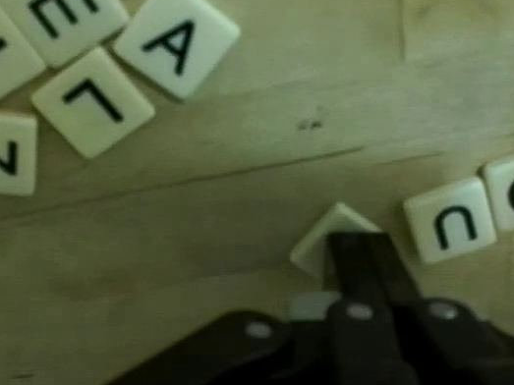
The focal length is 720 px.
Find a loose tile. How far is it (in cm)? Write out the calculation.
Location: (84, 122)
Opposite edges: (64, 70), (120, 138)
Size in pixels = sqrt((120 - 64)^2 + (138 - 70)^2) = 88 px
Actual size ≈ 1.8 cm
Depth = focal length * actual size / size in pixels = 720 * 1.8 / 88 = 14.7 cm
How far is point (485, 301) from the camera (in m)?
0.187
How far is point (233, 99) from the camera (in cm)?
15.4
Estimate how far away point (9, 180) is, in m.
0.156
